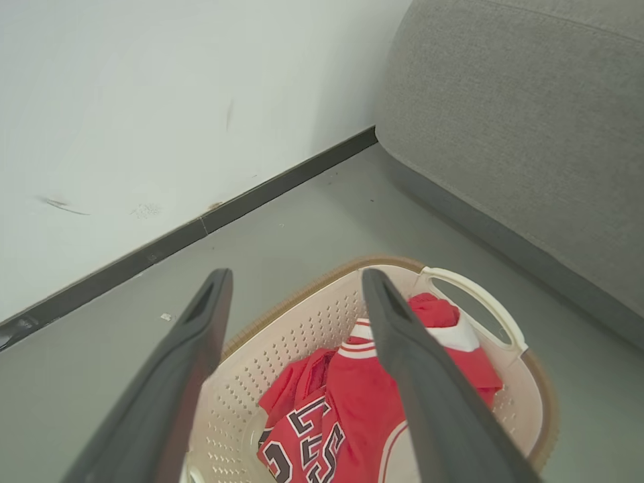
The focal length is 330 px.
Operator: Determine whether the surface at 96,327 or the basket seen at 304,323 is closer to the camera. Use a full sentence.
Robot: Comparing the surface at 96,327 with the basket seen at 304,323, the nearer to the camera is the basket seen at 304,323.
Operator: Is the clothing seen at 358,403 in excess of 10cm from the lens? (yes/no)
Robot: Yes
Operator: Which one is less deep in the scene, the surface at 424,53 or the seat seen at 579,133? Use a full sentence.
Robot: Looking at the surface at 424,53 and the seat seen at 579,133, what sits nearer the lens is the seat seen at 579,133.
Operator: Depth to the surface at 290,314, please. No need to be exact. Use a full sentence.
Robot: Looking through the camera, the surface at 290,314 is about 33cm away.
Operator: How far off is the surface at 68,351 from whoever took this picture? No need to be exact. Use a full sentence.
Robot: The camera sees the surface at 68,351 at a depth of 45cm.
